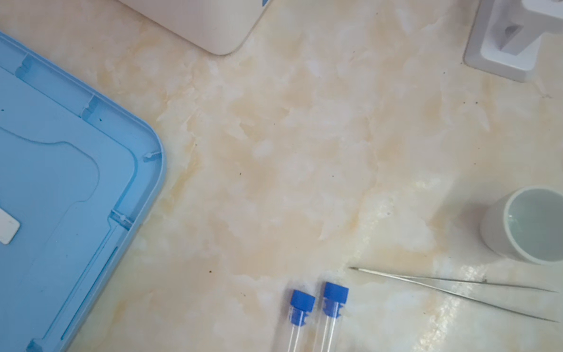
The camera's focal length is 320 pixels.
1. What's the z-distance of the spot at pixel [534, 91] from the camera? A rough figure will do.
11 in.
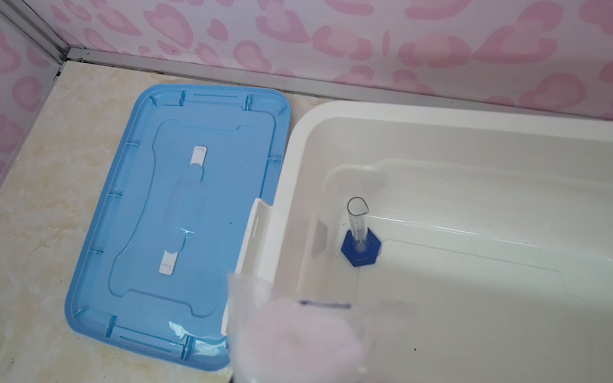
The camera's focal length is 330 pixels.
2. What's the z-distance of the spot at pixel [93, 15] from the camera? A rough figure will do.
19 in.
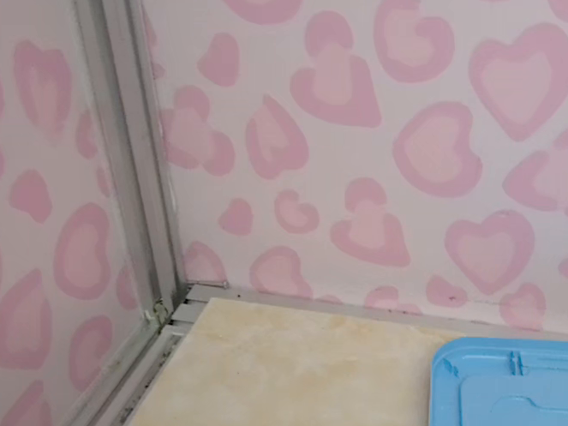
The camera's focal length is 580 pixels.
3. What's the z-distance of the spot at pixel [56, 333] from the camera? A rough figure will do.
18 in.
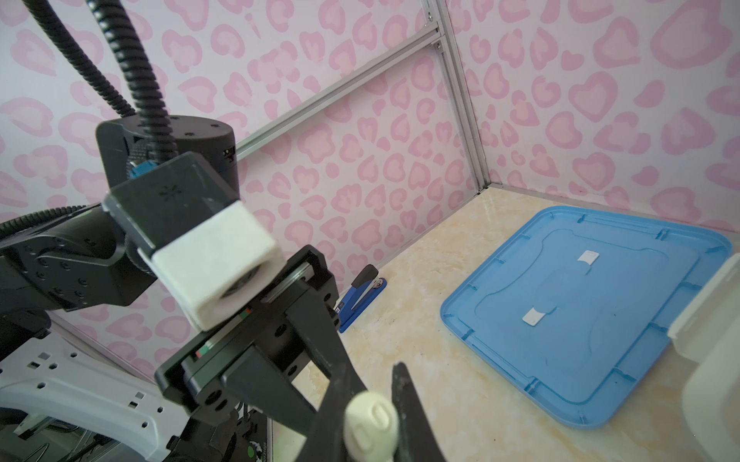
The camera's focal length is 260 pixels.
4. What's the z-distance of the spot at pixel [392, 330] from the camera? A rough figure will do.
20 in.
